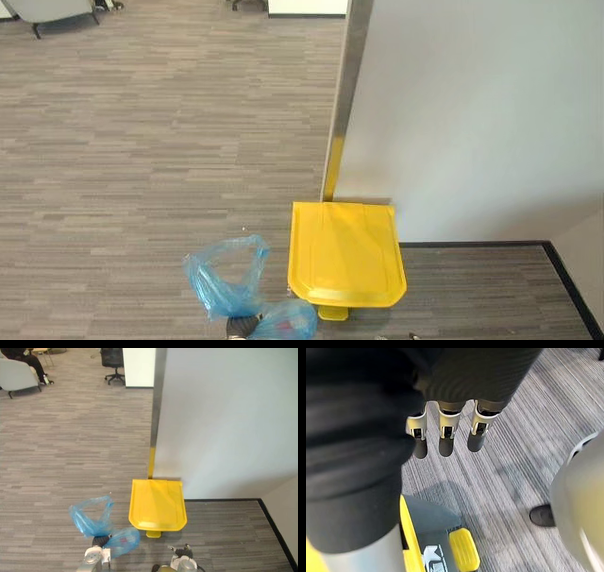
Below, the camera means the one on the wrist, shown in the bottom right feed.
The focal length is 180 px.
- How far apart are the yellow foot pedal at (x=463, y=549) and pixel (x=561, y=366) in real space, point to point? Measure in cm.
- 65.5 cm
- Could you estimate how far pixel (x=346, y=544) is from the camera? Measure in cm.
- 5.5 cm
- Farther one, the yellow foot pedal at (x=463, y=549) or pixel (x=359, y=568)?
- the yellow foot pedal at (x=463, y=549)
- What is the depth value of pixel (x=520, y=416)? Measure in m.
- 0.635 m
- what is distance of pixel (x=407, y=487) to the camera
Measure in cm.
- 72.1 cm
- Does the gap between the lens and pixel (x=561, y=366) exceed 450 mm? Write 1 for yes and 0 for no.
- 1
